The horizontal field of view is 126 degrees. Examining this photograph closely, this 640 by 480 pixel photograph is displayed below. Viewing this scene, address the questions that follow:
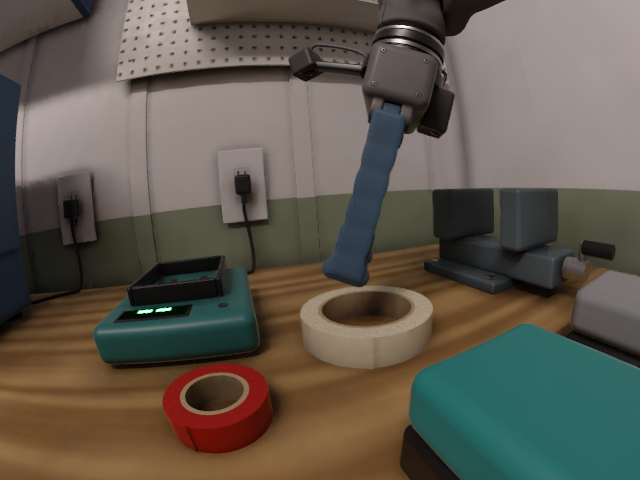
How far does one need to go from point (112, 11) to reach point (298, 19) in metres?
0.41

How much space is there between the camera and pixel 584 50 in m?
0.27

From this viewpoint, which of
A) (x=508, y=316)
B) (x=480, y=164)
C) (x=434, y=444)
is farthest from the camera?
(x=480, y=164)

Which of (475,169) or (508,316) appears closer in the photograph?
(508,316)

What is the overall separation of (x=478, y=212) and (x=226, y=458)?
1.338 ft

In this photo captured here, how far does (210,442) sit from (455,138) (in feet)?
2.36

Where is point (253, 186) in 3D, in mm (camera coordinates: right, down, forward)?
(-116, -93, 493)

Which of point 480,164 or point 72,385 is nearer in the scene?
point 72,385

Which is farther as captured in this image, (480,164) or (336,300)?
(480,164)

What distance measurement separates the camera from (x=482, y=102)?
1.766 ft

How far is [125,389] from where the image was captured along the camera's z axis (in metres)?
0.16

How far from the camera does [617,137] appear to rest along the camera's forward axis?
0.859ft

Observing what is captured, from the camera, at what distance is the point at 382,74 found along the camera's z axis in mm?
169

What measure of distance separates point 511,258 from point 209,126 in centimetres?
50.8

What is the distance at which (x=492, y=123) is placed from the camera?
52.6cm

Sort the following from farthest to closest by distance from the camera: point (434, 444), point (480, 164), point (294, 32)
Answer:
1. point (480, 164)
2. point (294, 32)
3. point (434, 444)

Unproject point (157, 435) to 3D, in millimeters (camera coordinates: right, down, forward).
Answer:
(-91, 110, 120)

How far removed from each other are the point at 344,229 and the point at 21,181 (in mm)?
646

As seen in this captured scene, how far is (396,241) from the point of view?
60.1 centimetres

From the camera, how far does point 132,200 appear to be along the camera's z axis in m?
0.44

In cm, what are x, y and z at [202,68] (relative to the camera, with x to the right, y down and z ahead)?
(-20.8, -30.3, 42.3)

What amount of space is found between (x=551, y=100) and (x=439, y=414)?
0.58m

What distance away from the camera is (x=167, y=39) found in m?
0.39
